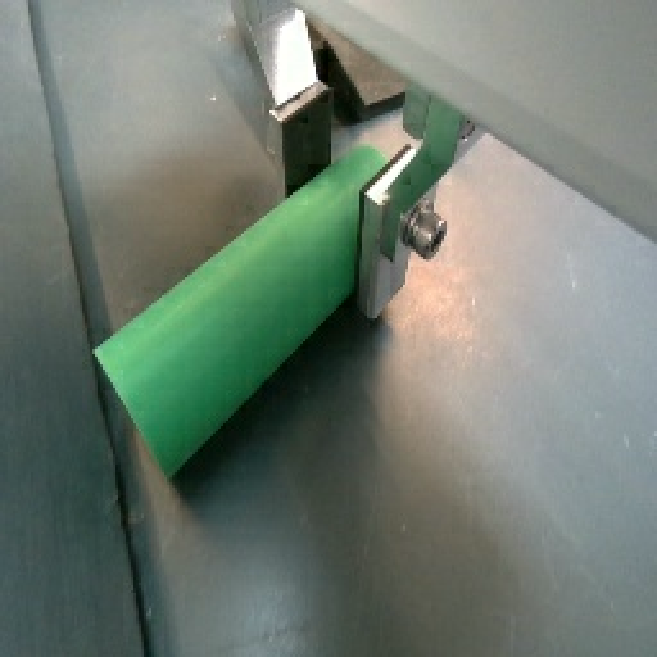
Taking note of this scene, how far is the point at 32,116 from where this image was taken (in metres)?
0.187

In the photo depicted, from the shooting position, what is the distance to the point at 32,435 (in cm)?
10.4

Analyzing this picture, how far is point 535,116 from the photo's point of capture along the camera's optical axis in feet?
0.200

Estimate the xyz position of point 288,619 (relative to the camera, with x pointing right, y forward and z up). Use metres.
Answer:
(-0.008, 0.102, -0.056)

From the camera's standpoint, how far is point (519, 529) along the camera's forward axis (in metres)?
0.113

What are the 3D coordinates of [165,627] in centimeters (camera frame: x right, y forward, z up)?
(-3.9, 10.0, -5.7)

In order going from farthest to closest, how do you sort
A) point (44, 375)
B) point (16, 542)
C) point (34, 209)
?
point (34, 209) → point (44, 375) → point (16, 542)

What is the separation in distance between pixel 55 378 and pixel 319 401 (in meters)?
0.079

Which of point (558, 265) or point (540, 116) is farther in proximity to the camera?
point (558, 265)

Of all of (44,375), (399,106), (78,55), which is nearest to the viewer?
(44,375)

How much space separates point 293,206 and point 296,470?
65 millimetres

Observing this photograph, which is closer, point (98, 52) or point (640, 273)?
point (640, 273)

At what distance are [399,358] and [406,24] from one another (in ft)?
0.282

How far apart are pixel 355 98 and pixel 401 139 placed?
31mm

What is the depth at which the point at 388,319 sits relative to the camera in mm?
150

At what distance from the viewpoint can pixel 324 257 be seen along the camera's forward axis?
0.134m

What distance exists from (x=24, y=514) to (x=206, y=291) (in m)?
0.060

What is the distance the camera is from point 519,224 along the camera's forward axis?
0.176 m

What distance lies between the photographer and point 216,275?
121 millimetres

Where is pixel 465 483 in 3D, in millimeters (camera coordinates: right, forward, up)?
(43, 119, -35)

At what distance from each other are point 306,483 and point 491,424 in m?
0.061

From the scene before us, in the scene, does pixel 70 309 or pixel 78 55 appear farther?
pixel 78 55

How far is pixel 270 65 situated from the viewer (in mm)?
136
